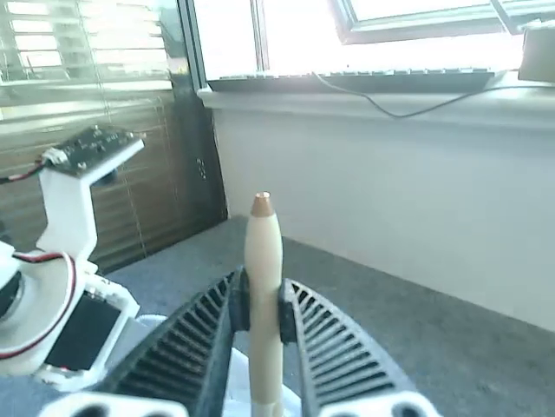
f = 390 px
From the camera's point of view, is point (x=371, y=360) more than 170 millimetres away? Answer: No.
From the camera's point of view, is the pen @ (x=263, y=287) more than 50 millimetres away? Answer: Yes.
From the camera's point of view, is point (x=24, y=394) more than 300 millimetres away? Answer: Yes.
